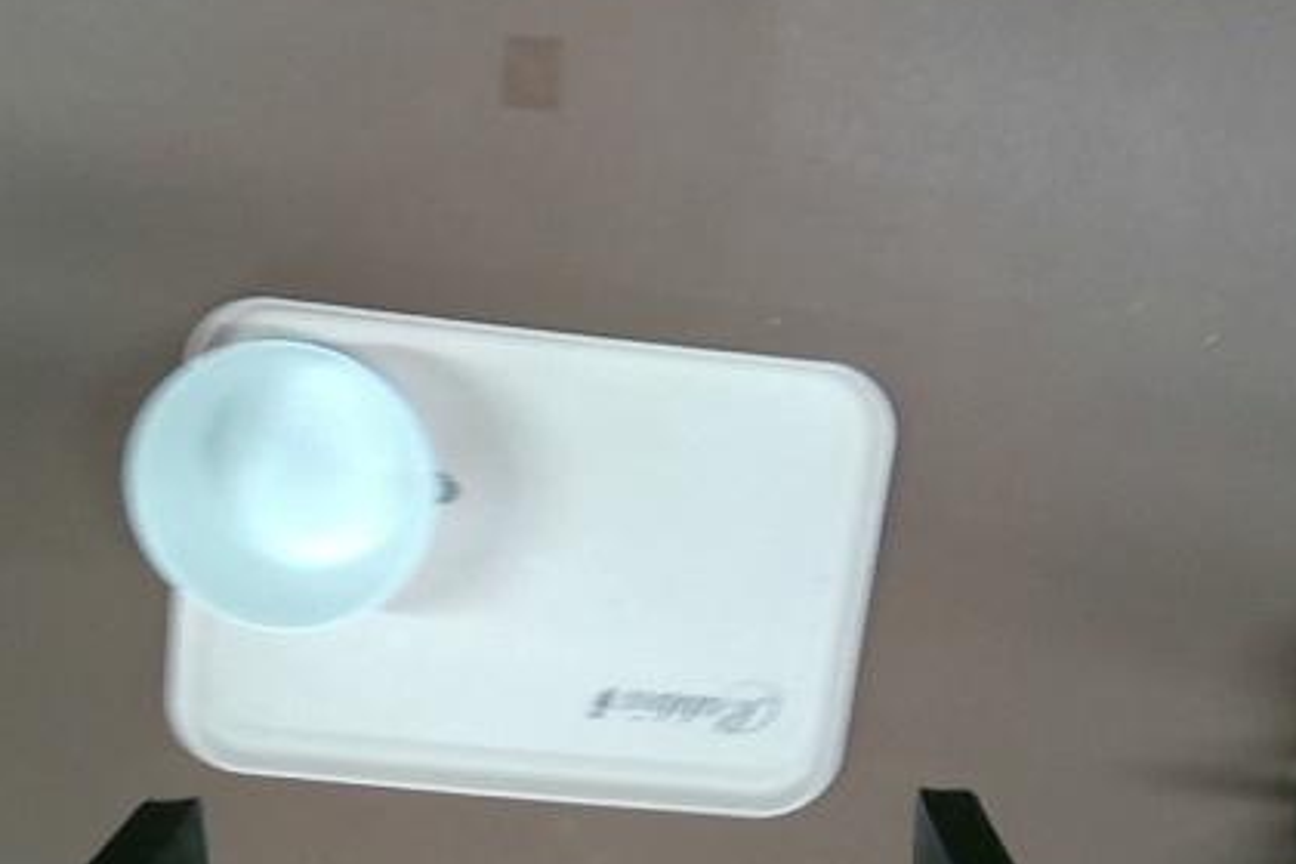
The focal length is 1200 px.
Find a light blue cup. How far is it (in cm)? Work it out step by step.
Pixel: (285, 482)
Endpoints: (131, 433), (432, 533)
Size in the image = sqrt((432 - 131)^2 + (533 - 433)^2) = 317 px
Actual size ≈ 12.3 cm
Distance from the camera = focal length * actual size / size in the image = 1200 * 12.3 / 317 = 46.6 cm
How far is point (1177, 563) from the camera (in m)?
0.560
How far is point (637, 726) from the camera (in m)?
0.558
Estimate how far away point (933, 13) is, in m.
0.504
